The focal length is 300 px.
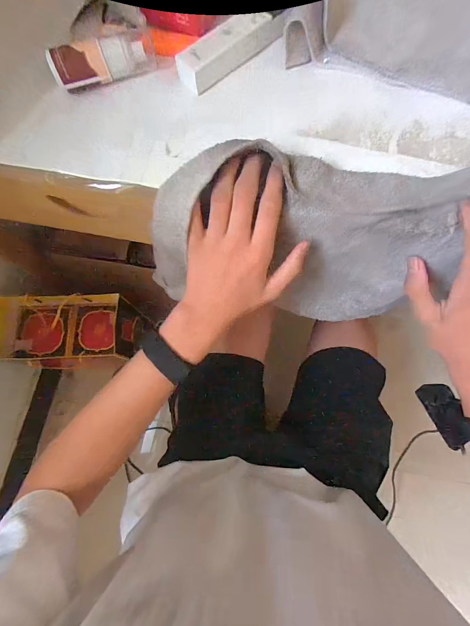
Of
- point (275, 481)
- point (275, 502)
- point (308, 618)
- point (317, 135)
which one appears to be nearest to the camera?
point (308, 618)

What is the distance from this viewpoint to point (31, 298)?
648 millimetres

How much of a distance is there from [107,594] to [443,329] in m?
0.355

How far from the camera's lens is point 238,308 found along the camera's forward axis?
0.985ft

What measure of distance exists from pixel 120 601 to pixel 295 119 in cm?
42.4

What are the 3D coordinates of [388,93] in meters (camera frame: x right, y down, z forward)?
(0.149, -0.212, 0.293)

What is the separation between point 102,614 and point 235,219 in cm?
30.5

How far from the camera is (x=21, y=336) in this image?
65.3cm

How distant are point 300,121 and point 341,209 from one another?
0.101 m

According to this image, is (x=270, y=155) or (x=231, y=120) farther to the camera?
(x=231, y=120)

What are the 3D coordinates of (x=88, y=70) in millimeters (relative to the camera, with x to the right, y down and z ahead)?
(-134, -221, 276)

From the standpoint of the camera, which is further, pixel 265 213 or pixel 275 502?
pixel 275 502

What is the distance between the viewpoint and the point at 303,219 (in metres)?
0.276

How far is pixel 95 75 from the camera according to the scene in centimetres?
28.0

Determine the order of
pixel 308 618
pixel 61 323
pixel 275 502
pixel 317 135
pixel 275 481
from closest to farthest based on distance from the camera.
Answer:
pixel 308 618 < pixel 317 135 < pixel 275 502 < pixel 275 481 < pixel 61 323

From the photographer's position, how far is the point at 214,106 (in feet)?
0.958

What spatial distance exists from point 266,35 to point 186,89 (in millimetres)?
95

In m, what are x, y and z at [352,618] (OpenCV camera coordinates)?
(0.092, 0.238, 0.236)

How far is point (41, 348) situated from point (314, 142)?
708mm

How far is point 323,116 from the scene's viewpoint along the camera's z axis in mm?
288

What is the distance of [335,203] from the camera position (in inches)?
10.33

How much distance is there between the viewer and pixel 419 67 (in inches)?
11.73

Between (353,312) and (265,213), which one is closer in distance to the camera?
(265,213)
